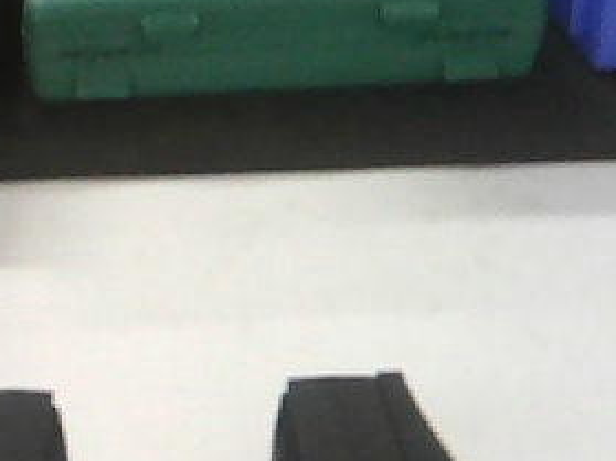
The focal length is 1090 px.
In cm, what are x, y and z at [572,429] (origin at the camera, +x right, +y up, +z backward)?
(12.3, -9.3, -54.2)

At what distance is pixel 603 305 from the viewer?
0.62m

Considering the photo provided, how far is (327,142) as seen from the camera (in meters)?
0.73

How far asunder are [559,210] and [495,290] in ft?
0.33

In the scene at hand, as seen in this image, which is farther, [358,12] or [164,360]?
[358,12]

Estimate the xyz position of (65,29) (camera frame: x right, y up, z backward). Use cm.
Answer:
(-15.5, 12.9, -68.3)

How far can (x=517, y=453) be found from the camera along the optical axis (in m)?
0.53

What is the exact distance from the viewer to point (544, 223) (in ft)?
2.26

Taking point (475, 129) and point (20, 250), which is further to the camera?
point (475, 129)

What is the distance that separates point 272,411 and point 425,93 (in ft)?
0.97

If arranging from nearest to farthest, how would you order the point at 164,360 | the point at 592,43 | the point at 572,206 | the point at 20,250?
the point at 164,360 < the point at 20,250 < the point at 572,206 < the point at 592,43

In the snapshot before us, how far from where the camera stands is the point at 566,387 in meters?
0.57

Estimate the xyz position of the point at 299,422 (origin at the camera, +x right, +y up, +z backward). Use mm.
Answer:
(-1, -18, -106)

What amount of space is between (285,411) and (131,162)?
0.61 meters

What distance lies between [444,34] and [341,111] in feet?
0.28

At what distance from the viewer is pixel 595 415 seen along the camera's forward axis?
55.0 cm

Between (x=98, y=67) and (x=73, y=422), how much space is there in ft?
0.88

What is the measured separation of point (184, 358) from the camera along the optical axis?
56.6 cm

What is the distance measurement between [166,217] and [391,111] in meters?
0.18

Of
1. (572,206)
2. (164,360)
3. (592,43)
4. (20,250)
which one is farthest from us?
(592,43)

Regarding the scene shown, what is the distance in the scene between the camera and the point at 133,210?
67.9 centimetres

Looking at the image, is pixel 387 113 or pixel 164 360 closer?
pixel 164 360

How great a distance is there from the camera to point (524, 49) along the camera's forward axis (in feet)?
2.47
